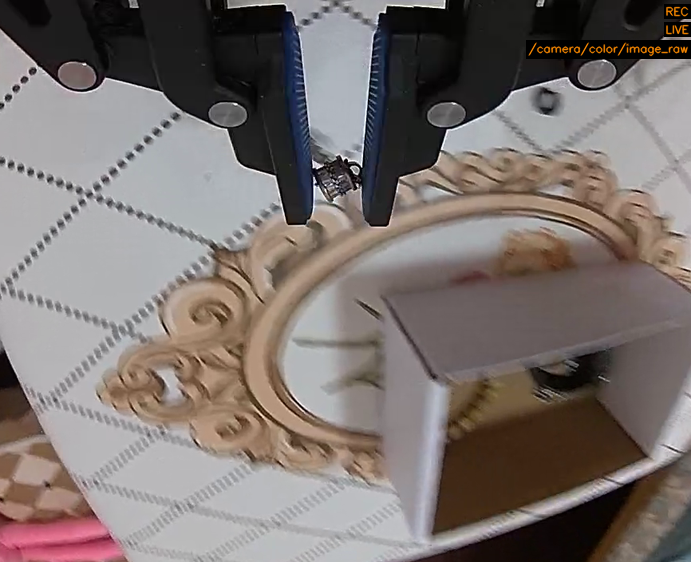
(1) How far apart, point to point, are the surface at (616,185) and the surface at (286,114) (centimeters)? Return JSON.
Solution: {"answer_cm": 24.1}
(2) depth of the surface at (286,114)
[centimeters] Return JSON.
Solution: {"answer_cm": 7.9}
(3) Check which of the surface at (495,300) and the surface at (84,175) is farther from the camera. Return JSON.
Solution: {"answer": "surface at (495,300)"}
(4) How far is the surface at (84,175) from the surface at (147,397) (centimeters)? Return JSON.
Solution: {"answer_cm": 12.1}
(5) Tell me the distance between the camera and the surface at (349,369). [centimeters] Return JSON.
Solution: {"answer_cm": 26.4}
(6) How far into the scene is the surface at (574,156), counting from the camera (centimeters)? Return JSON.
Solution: {"answer_cm": 23.7}
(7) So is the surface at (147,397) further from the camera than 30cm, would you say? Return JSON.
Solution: {"answer": false}
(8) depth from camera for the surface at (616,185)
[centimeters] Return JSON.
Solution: {"answer_cm": 25.1}
